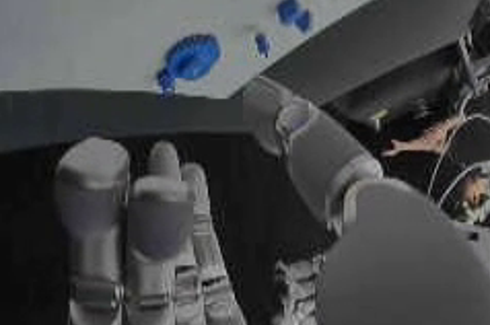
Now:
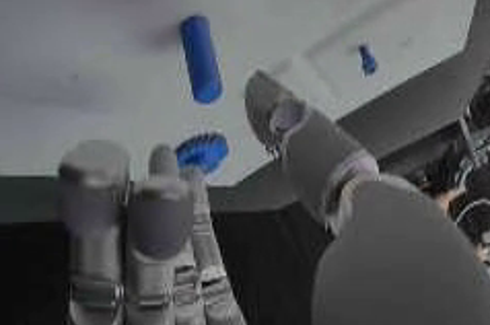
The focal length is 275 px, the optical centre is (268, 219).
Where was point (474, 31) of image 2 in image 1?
out of view
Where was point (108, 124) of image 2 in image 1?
[99, 22]
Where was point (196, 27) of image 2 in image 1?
out of view
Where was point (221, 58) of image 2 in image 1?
out of view
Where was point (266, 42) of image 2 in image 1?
out of view
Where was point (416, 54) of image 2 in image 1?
out of view
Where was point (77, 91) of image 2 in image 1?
out of view
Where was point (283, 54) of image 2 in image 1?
out of view
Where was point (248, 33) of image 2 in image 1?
out of view
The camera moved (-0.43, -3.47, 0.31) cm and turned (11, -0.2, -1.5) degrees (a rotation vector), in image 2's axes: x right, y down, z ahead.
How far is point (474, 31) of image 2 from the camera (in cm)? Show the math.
In image 1: out of view, so can't triangulate
Estimated depth ≈ 24.4 cm
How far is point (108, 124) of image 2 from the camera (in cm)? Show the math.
In image 1: (99, 22)
Lens distortion: too large to triangulate
Estimated depth ≈ 20.2 cm
